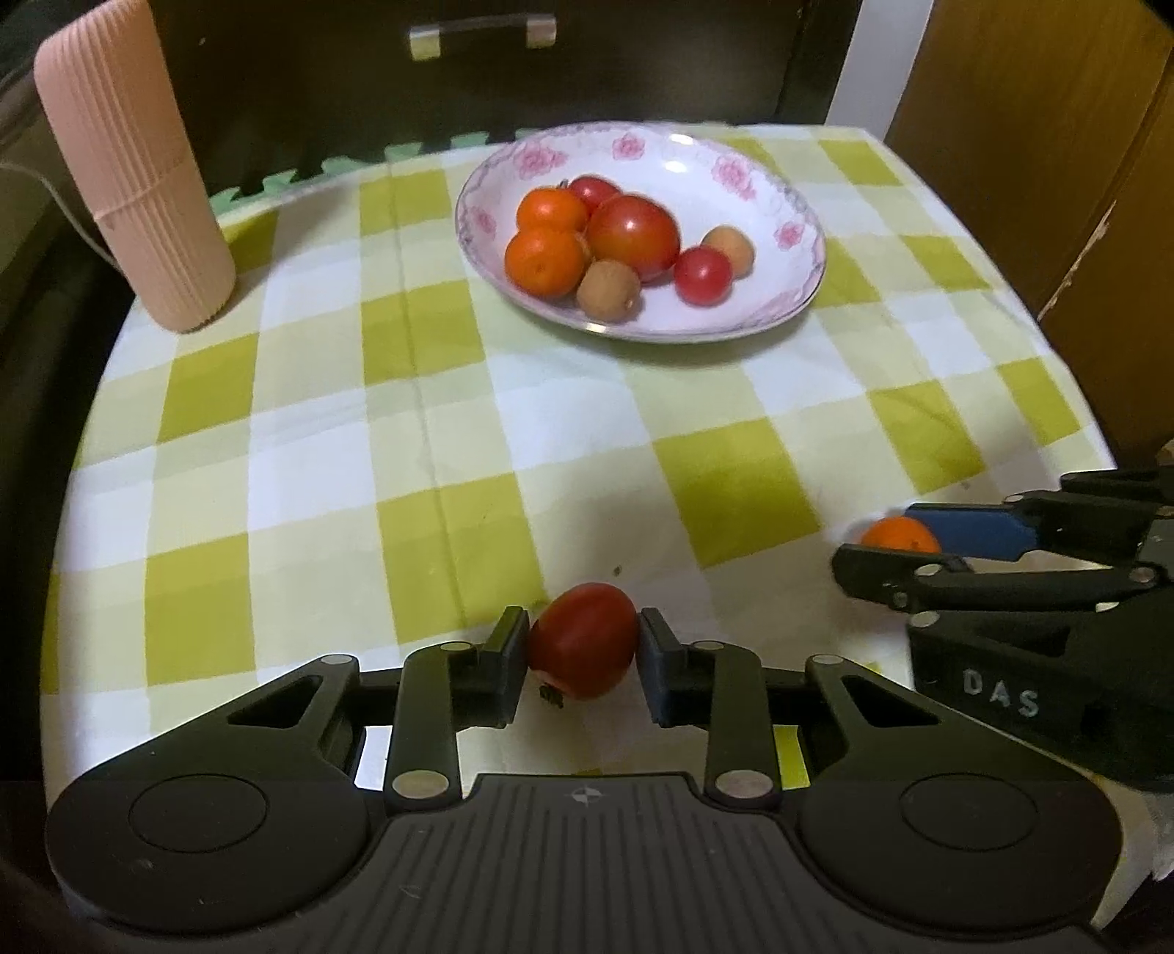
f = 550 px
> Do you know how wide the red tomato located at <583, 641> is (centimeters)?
Close to 2.8 centimeters.
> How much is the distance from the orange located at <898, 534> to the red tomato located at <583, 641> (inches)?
4.5 inches
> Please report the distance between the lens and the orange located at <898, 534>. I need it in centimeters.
16.7 centimeters.
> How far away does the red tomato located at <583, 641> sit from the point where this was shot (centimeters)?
Around 13.9 centimeters.
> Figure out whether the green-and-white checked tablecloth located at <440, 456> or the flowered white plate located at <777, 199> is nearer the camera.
The green-and-white checked tablecloth, by the look of it.
